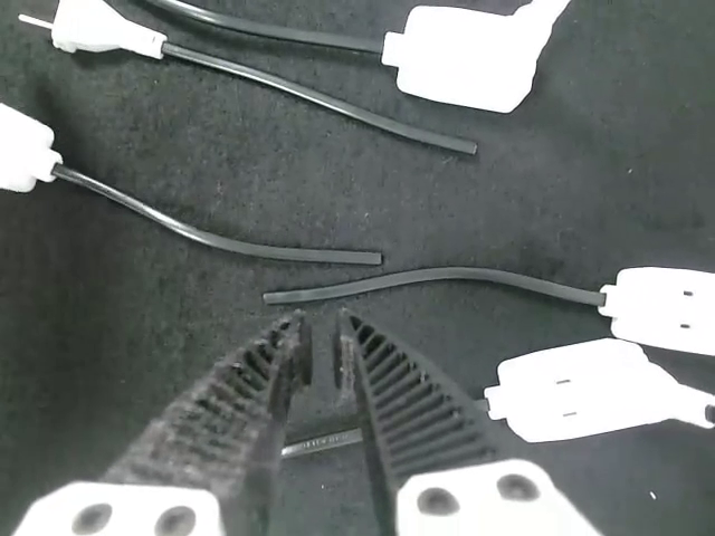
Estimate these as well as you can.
- viewer distance to the white adapter @ [469, 54]: 7.4 in
- sensor-to-pixel [242, 448] distance: 3.4 in
- depth reading for pixel [73, 31]: 7.7 in
